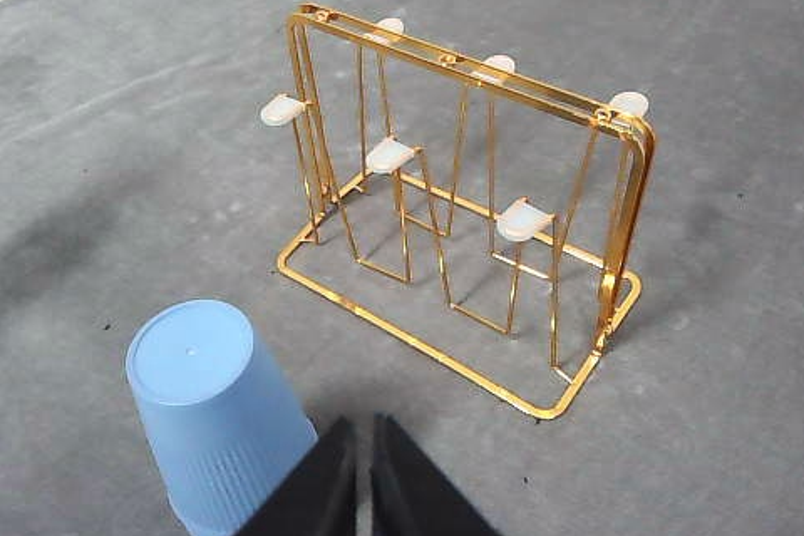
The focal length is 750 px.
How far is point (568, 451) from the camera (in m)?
0.433
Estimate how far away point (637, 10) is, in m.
0.704
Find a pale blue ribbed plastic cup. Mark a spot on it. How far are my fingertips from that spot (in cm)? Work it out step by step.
Where the fingertips would meet: pixel (366, 442), depth ≈ 12.3 cm
Pale blue ribbed plastic cup: pixel (230, 431), depth ≈ 32.2 cm
Forward = object depth - fingertip depth = 32.2 - 12.3 = 19.9 cm
Right of the fingertips ≈ -5.6 cm
Down from the fingertips ≈ 4.3 cm
Total distance = √(forward² + right² + down²) = √(19.9² + (-5.6)² + 4.3²) = 21.1 cm
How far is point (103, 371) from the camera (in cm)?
50.8
